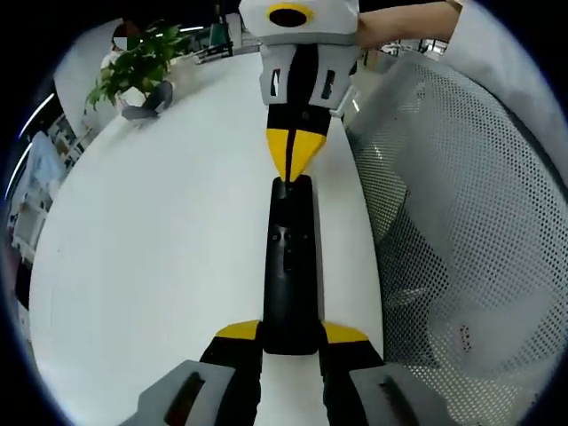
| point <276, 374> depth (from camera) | 11.0 cm |
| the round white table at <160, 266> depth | 15.2 cm |
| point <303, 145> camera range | 14.3 cm |
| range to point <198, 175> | 21.0 cm |
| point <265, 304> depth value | 12.1 cm |
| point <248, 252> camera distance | 16.1 cm |
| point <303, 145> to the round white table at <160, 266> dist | 17.9 cm |
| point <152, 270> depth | 15.0 cm |
